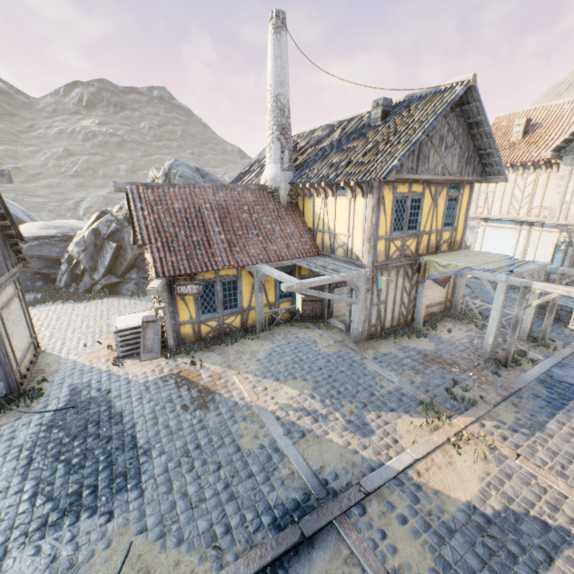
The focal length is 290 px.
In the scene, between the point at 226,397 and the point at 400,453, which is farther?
the point at 226,397

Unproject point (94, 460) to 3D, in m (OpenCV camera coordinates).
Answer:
(-4.19, 3.76, 6.33)

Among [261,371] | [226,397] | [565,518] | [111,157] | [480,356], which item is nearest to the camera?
[565,518]

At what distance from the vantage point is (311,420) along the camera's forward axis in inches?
291

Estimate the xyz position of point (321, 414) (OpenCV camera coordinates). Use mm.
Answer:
(890, 3324, 7562)

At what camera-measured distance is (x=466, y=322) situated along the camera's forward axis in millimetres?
12566

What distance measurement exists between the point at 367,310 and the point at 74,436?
368 inches

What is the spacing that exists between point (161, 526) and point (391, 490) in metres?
4.26

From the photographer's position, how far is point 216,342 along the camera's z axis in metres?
10.9

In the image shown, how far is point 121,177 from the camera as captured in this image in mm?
60001

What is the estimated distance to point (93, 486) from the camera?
575 cm

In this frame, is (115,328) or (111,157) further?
(111,157)

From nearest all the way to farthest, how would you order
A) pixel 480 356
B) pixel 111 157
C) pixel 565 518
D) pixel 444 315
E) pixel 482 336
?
pixel 565 518 → pixel 480 356 → pixel 482 336 → pixel 444 315 → pixel 111 157

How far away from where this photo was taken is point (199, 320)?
10785 mm

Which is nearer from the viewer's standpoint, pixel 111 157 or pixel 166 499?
pixel 166 499

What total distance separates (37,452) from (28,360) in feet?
14.1

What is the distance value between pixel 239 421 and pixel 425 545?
4411 millimetres

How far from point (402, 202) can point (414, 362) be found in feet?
18.3

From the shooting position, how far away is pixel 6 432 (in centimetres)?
707

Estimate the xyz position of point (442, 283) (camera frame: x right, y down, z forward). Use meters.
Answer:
(6.74, -0.13, 12.54)

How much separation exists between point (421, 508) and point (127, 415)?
7034 mm

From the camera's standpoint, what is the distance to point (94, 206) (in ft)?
150

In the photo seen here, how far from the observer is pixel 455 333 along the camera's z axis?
11796 millimetres
